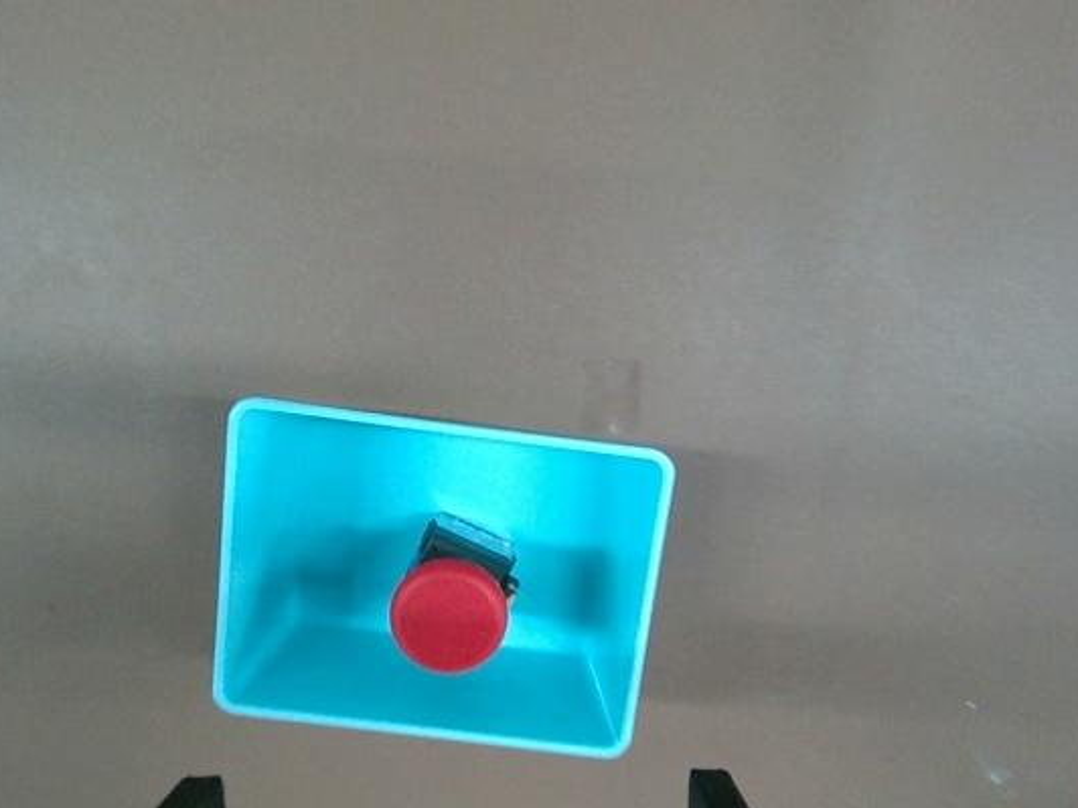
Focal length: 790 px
### With the gripper fingers opening to 5 cm, is the red button too wide to fit between them? (yes/no)
no

### To sit in the horizontal centre of the image, should the shallow cyan plastic tray at pixel x=335, y=491 move right or left?
right

